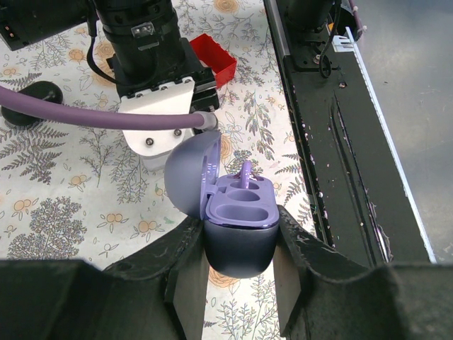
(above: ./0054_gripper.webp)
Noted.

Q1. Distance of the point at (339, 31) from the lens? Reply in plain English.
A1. The distance between the lens and the point at (339, 31) is 49.6 cm.

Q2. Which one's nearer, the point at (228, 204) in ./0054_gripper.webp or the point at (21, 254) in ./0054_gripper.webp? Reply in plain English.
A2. Between the point at (228, 204) in ./0054_gripper.webp and the point at (21, 254) in ./0054_gripper.webp, the one that comes first in depth is the point at (228, 204) in ./0054_gripper.webp.

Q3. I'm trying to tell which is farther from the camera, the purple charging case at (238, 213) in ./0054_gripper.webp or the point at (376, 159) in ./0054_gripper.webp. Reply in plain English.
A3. Out of the purple charging case at (238, 213) in ./0054_gripper.webp and the point at (376, 159) in ./0054_gripper.webp, the one further from the camera is the point at (376, 159) in ./0054_gripper.webp.

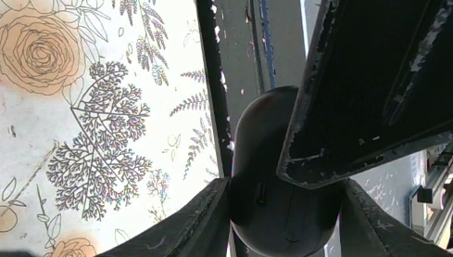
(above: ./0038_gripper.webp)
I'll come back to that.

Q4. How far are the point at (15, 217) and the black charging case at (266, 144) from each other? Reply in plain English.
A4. The real-world distance between the point at (15, 217) and the black charging case at (266, 144) is approximately 13.6 cm.

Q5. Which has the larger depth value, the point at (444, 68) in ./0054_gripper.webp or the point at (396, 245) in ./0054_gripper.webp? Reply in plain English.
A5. Of the point at (444, 68) in ./0054_gripper.webp and the point at (396, 245) in ./0054_gripper.webp, the one with the larger depth is the point at (444, 68) in ./0054_gripper.webp.

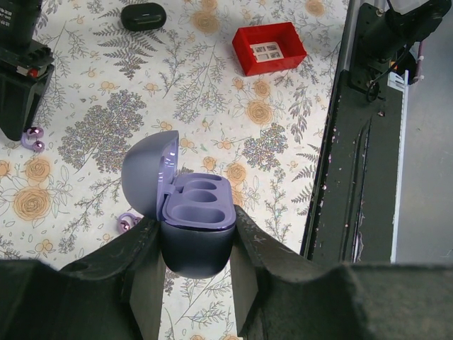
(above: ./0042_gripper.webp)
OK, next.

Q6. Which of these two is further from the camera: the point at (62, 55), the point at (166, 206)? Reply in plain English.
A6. Of the point at (62, 55) and the point at (166, 206), the one farther from the camera is the point at (62, 55).

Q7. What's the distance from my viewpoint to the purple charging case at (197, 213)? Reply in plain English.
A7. Seen from the camera, the purple charging case at (197, 213) lies at a depth of 11.1 cm.

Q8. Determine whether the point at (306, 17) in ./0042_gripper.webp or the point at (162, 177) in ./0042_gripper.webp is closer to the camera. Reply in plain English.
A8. Between the point at (306, 17) in ./0042_gripper.webp and the point at (162, 177) in ./0042_gripper.webp, the one that comes first in depth is the point at (162, 177) in ./0042_gripper.webp.

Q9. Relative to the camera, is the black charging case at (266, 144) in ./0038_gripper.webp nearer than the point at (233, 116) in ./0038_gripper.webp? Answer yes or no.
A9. yes

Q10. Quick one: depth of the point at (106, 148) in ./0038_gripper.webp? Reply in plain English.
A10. The point at (106, 148) in ./0038_gripper.webp is at a depth of 23.0 cm.

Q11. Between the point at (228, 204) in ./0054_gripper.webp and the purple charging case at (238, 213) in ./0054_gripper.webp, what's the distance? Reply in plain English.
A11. The straight-line distance between the point at (228, 204) in ./0054_gripper.webp and the purple charging case at (238, 213) in ./0054_gripper.webp is 0.5 cm.

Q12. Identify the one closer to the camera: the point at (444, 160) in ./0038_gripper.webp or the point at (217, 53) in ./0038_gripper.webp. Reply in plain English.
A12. Looking at the point at (444, 160) in ./0038_gripper.webp and the point at (217, 53) in ./0038_gripper.webp, what sits nearer the lens is the point at (217, 53) in ./0038_gripper.webp.

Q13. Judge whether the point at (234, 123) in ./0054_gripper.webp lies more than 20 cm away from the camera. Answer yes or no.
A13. yes

